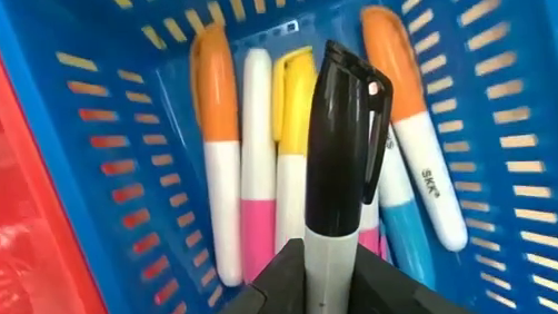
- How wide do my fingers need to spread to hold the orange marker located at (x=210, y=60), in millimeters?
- 11 mm.
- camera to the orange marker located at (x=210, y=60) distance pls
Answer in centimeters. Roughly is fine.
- 12 cm.
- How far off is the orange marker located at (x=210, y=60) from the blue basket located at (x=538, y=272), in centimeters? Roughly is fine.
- 12 cm.
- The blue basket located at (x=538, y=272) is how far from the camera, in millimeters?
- 105 mm.
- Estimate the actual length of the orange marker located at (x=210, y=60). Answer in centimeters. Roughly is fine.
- 9 cm.
